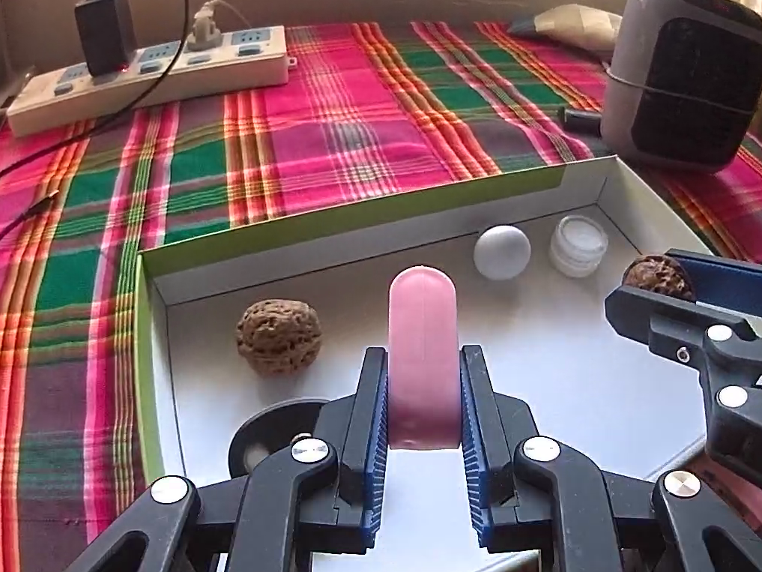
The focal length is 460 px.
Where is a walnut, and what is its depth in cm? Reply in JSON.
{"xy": [277, 333], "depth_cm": 15.1}
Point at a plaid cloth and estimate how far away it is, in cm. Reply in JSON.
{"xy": [431, 83], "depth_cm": 35.7}
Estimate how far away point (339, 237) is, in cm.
19.5
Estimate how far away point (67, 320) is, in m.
0.169
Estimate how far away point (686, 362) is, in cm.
11.8
